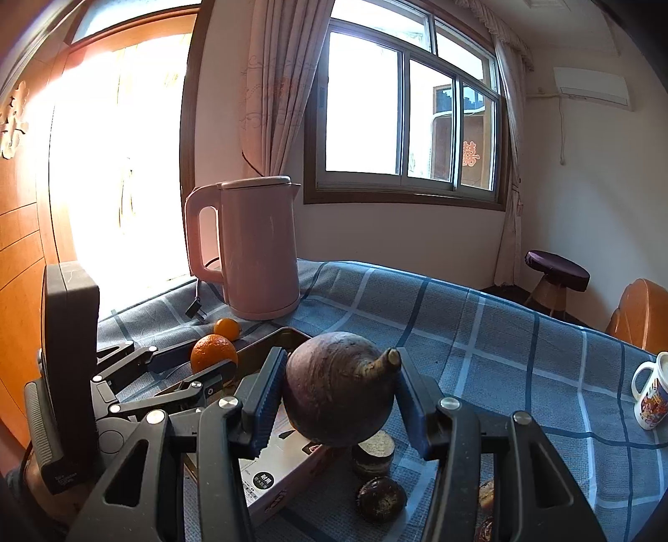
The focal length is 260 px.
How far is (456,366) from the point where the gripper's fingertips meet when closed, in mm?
258

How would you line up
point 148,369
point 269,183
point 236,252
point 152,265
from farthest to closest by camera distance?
point 152,265, point 236,252, point 269,183, point 148,369

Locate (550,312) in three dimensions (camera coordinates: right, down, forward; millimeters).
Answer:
(1651, 192, 1461)

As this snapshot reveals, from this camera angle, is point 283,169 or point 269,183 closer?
point 269,183

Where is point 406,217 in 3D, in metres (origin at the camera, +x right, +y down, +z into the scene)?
(0.405, -0.410, 1.420)

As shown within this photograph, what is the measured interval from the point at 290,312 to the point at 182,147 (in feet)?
2.94

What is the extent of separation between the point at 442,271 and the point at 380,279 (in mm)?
1480

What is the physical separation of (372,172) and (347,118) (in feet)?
1.09

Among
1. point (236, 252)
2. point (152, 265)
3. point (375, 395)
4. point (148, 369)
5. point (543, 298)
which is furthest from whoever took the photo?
point (543, 298)

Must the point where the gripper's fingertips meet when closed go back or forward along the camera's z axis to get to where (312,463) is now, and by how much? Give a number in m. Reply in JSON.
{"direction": "forward", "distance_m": 0.036}

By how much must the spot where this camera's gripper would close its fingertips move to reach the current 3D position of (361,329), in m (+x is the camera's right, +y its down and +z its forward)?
(0.038, 0.030, 0.273)

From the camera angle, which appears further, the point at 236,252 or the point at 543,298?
the point at 543,298

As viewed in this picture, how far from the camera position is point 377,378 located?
0.295ft

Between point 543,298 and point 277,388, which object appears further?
point 543,298

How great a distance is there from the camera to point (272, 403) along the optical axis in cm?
8.5

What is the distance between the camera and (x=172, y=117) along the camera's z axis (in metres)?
0.74

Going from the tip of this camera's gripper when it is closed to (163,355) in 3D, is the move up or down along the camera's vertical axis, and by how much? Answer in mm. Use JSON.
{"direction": "down", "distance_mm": 19}

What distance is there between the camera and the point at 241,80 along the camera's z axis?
0.75 m

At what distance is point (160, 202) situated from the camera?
1.05 meters

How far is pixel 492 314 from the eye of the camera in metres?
0.35

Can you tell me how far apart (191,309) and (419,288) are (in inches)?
15.23

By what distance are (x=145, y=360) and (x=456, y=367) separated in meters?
0.36

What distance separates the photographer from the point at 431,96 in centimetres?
127.1

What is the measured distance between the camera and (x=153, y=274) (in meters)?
1.21

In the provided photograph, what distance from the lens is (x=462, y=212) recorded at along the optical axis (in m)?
1.62

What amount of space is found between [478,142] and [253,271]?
212.7cm

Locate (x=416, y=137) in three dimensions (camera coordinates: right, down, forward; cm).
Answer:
(50.3, -94.4, 135.8)
